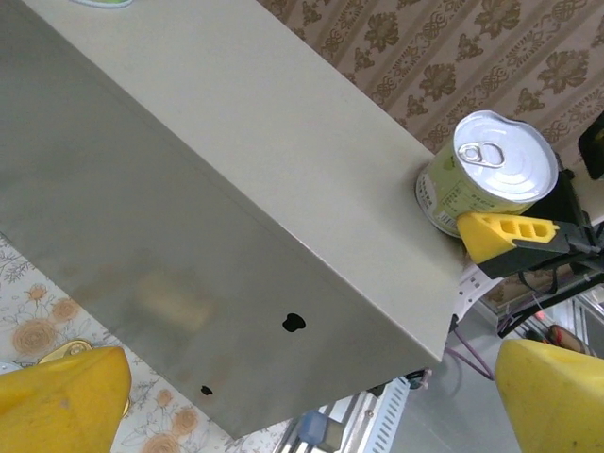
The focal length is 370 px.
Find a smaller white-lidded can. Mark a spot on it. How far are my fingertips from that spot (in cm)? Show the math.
Where the fingertips would meet: pixel (312, 361), depth ≈ 9.4 cm
Smaller white-lidded can: pixel (497, 165), depth ≈ 24.3 cm
Forward = object depth − fingertip depth = 24.3 − 9.4 = 14.9 cm
Right of the fingertips ≈ 12.6 cm
Down from the fingertips ≈ -7.5 cm
Straight-line distance = √(forward² + right² + down²) = √(14.9² + 12.6² + (-7.5)²) = 20.9 cm
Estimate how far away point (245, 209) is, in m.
0.220
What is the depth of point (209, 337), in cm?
33.3
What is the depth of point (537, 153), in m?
0.254
